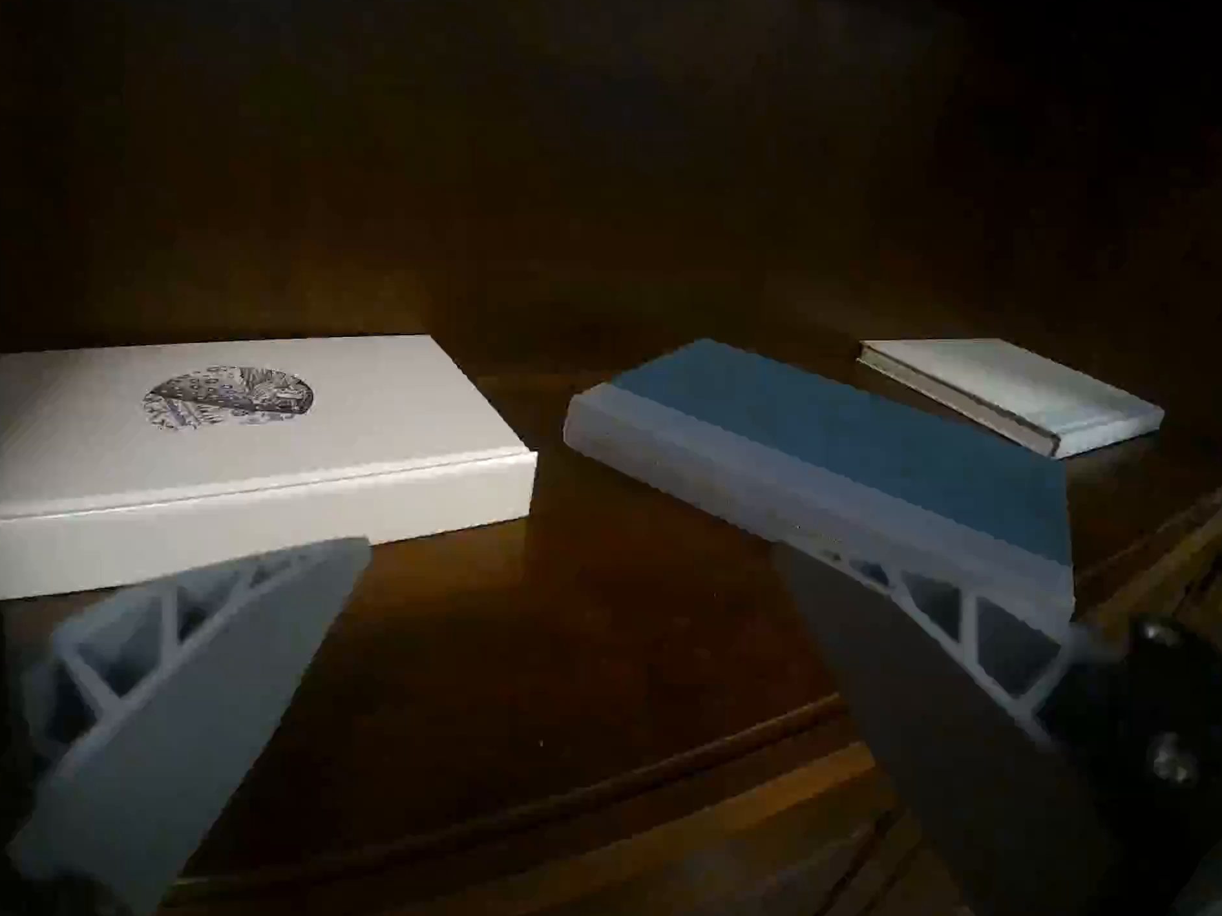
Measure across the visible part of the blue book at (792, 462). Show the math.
Physical size ≈ 24.1 cm
Edges: (581, 393), (1070, 553)
Apparent size = √((1070 − 581)² + (553 − 393)²) = 515 px
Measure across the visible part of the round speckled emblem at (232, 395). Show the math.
Physical size ≈ 7.5 cm
Edges: (143, 402), (311, 389)
Apparent size = √((311 − 143)² + (402 − 389)²) = 169 px
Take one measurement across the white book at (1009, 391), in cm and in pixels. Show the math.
Physical size ≈ 21.9 cm
Edges: (883, 340), (1125, 439)
Apparent size = √((1125 − 883)² + (439 − 340)²) = 261 px
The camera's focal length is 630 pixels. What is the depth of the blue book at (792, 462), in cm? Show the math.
Depth = focal length × physical size / apparent size = 630 × 24.1 / 515 = 29.5 cm
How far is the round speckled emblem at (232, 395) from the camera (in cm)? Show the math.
Depth = focal length × physical size / apparent size = 630 × 7.5 / 169 = 28.0 cm
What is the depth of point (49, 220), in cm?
28.4
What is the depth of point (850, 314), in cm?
55.1
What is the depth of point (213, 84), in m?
0.293
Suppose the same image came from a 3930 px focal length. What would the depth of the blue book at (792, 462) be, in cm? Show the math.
Depth = focal length × physical size / apparent size = 3930 × 24.1 / 515 = 183.9 cm
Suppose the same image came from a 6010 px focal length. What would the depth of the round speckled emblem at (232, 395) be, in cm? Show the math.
Depth = focal length × physical size / apparent size = 6010 × 7.5 / 169 = 266.7 cm
